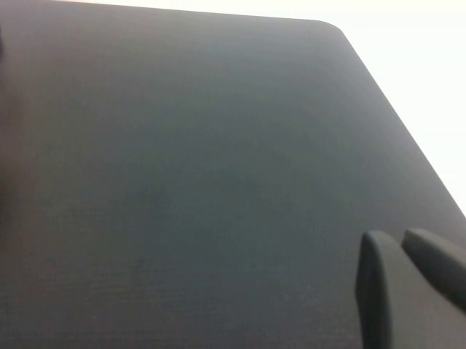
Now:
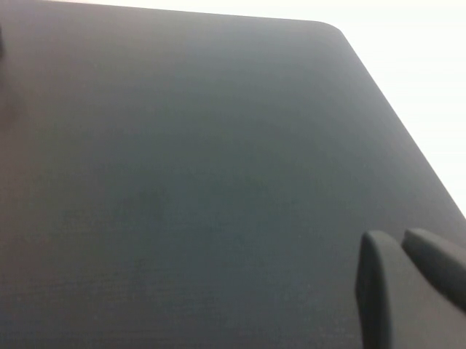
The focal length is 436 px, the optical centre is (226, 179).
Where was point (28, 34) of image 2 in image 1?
[27, 33]
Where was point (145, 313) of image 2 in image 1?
[144, 314]
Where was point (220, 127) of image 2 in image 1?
[219, 127]
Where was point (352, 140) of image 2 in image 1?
[352, 139]
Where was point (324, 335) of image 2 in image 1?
[324, 335]
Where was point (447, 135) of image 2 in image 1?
[447, 134]
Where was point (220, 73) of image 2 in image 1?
[220, 72]
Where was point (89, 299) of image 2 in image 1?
[88, 300]
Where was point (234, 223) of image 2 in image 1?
[234, 223]
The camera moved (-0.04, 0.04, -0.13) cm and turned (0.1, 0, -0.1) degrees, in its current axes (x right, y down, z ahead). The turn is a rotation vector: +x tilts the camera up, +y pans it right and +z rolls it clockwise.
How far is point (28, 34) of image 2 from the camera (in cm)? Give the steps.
In image 1: (27, 33)
Lens distortion: small
Corrected for the turn = (27, 33) rotated by (-0.1, 0, 0.1) degrees = (27, 33)
Disparity in x = 27 − 28 = -1 px, too small to triangulate
Depth ≈ 46.2 cm
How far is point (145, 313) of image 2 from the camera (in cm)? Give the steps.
In image 1: (144, 314)
Lens distortion: small
Corrected for the turn = (144, 314) rotated by (-0.1, 0, 0.1) degrees = (144, 315)
Disparity in y = 315 − 313 = 2 px, too small to triangulate
Depth ≈ 25.8 cm
